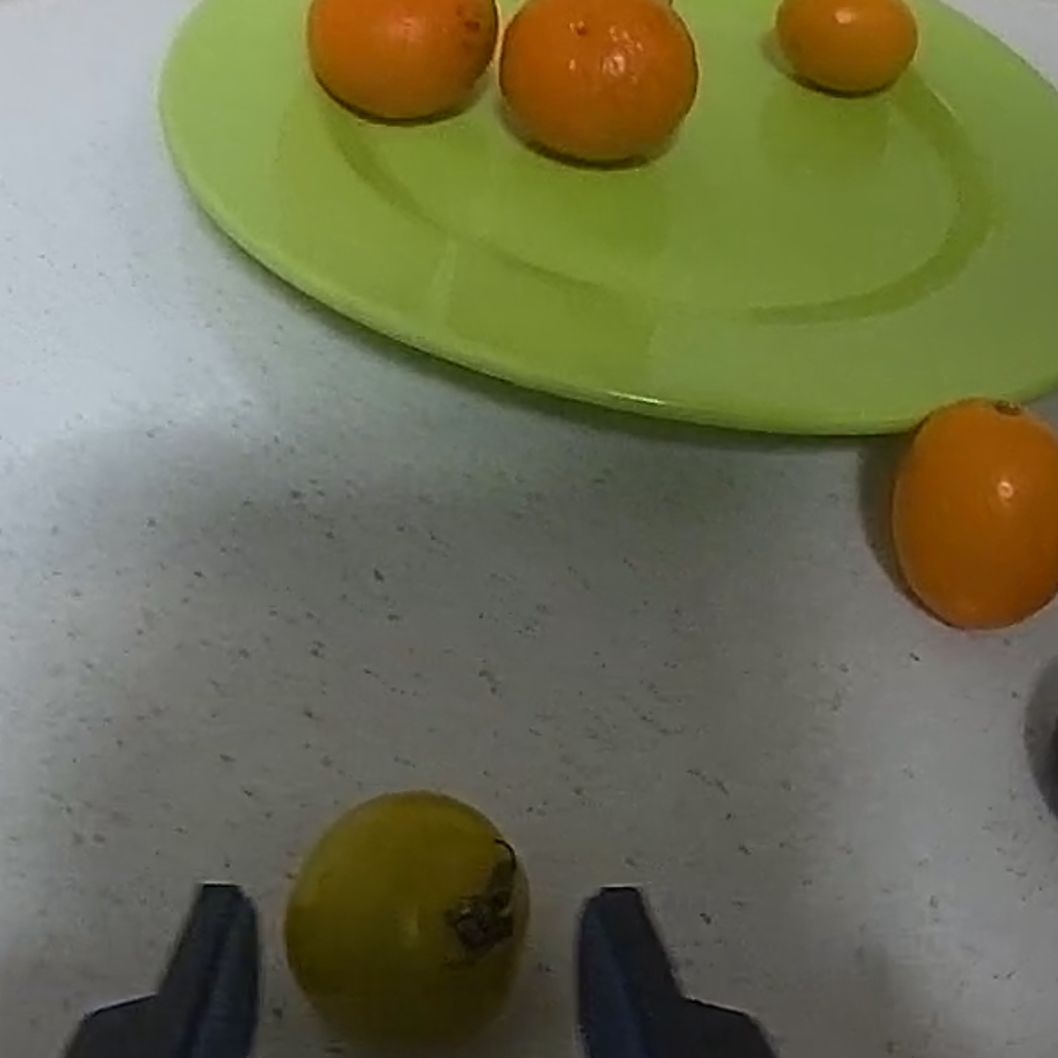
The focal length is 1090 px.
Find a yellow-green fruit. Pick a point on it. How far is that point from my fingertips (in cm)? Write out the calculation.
Where the fingertips would meet: pixel (413, 924), depth ≈ 13.1 cm
Yellow-green fruit: pixel (405, 941), depth ≈ 10.8 cm
Ahead = object depth - fingertip depth = 10.8 - 13.1 = -2.3 cm
Right of the fingertips ≈ -0.1 cm
Down from the fingertips ≈ -0.4 cm
Total distance = √(ahead² + right² + down²) = √((-2.3)² + (-0.1)² + (-0.4)²) = 2.3 cm
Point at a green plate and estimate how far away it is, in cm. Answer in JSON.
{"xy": [1001, 323], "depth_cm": 17.4}
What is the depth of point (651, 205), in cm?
20.2
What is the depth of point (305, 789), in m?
0.14
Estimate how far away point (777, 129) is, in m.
0.22
